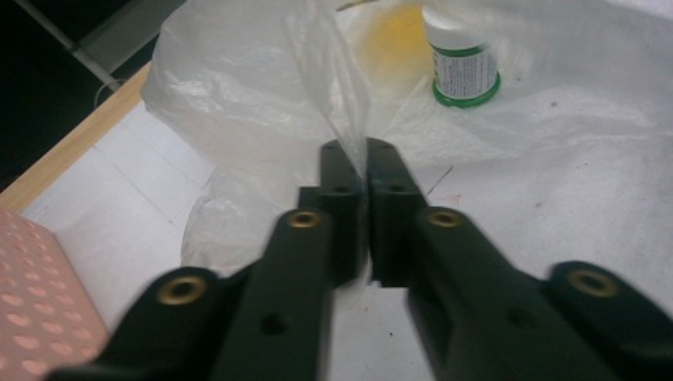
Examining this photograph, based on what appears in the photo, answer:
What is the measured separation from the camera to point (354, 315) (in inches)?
6.36

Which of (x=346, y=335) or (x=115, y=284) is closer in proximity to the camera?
(x=346, y=335)

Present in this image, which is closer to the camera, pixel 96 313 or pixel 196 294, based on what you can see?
pixel 196 294

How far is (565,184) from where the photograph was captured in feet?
0.529

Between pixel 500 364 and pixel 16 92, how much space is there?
5.839 ft

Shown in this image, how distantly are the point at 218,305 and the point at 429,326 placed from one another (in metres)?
0.045

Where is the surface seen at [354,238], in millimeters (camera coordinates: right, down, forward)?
(5, 12, 90)

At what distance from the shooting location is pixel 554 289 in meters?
0.062

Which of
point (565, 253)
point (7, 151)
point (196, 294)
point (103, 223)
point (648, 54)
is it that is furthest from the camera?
point (7, 151)

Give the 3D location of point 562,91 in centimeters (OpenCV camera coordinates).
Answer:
(12.3, -5.5, 18.7)

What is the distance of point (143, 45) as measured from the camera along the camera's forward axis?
1.445 m

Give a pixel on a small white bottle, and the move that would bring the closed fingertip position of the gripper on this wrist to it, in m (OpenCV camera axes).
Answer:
[461,54], offset (0.060, -0.066, 0.070)

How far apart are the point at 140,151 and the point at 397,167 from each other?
0.847 feet

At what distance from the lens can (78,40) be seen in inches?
50.08

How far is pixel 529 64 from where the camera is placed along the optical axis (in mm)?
203

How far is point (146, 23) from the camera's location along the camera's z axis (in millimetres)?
1417

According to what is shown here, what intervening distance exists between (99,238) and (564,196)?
0.290 m

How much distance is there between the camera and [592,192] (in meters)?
0.155
